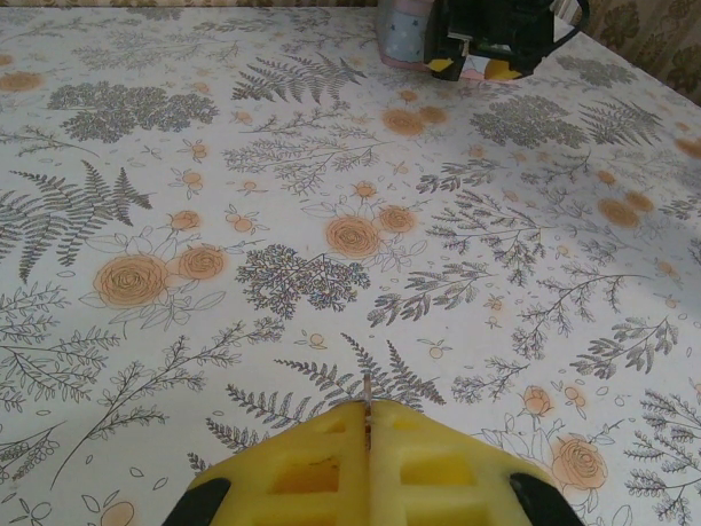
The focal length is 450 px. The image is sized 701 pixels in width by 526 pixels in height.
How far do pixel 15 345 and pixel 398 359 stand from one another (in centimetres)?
20.4

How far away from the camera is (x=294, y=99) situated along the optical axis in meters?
0.434

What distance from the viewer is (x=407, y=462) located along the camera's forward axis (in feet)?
0.235

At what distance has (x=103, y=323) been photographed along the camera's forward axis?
0.813 feet

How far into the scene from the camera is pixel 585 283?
0.336m

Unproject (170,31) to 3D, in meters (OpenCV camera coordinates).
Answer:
(-0.193, -0.247, 0.478)

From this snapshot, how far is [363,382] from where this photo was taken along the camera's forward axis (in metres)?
0.247

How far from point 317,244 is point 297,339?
0.078 meters

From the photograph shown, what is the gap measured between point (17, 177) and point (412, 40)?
399mm

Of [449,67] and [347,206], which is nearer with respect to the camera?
[347,206]

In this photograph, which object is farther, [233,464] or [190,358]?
[190,358]

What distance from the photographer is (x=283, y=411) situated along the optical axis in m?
0.233

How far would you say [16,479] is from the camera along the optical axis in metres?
0.194

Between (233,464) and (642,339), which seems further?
(642,339)

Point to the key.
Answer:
(368, 389)

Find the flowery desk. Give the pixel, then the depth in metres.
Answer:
(278, 182), 0.350 metres

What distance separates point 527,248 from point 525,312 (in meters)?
0.067

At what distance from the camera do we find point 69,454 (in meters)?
0.204

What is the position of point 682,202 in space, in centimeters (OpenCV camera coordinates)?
(33.6, -6.1, 43.9)
